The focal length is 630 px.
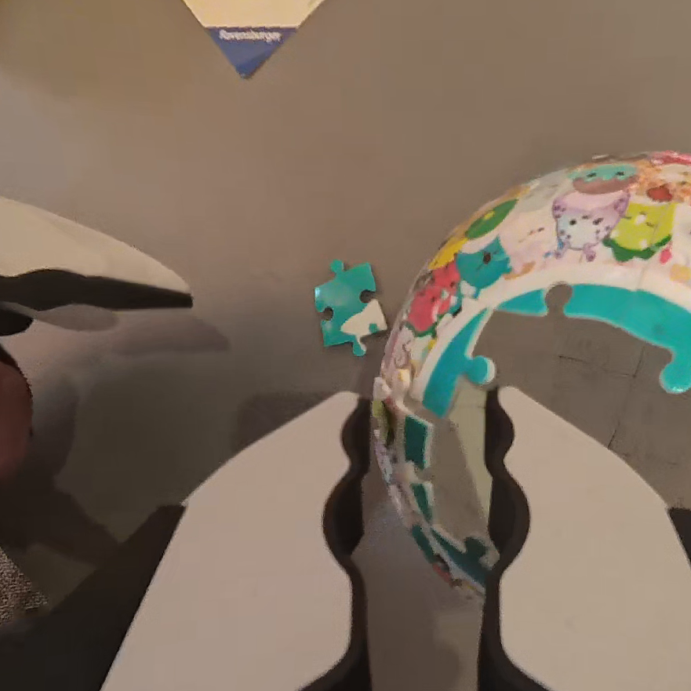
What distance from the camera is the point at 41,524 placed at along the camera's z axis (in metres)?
0.318

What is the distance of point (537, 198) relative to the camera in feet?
0.439

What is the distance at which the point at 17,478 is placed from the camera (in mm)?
325

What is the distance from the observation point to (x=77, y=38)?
1.064 feet

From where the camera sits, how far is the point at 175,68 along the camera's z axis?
12.05 inches
